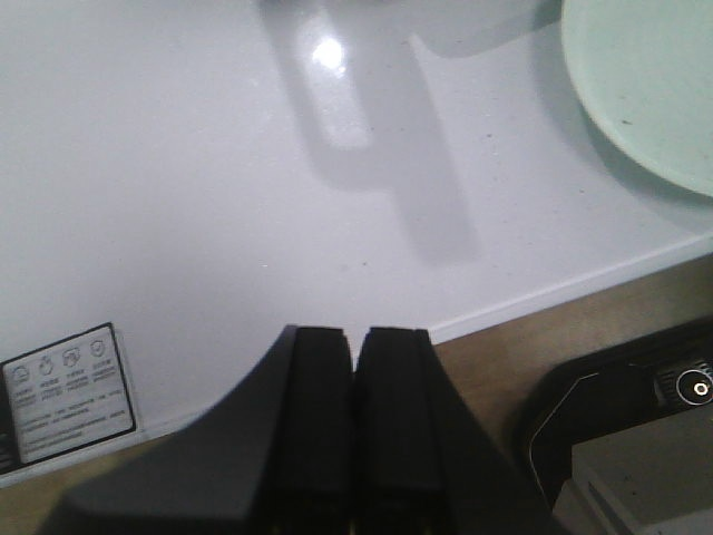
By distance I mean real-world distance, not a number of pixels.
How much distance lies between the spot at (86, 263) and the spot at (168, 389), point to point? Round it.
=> 10 cm.
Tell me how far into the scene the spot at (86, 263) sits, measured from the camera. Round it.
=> 36 cm.
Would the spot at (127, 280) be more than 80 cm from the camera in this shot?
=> No.
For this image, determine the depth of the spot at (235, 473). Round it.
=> 7 cm.
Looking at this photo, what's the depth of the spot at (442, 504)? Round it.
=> 7 cm.
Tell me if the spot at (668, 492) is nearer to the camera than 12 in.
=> No.
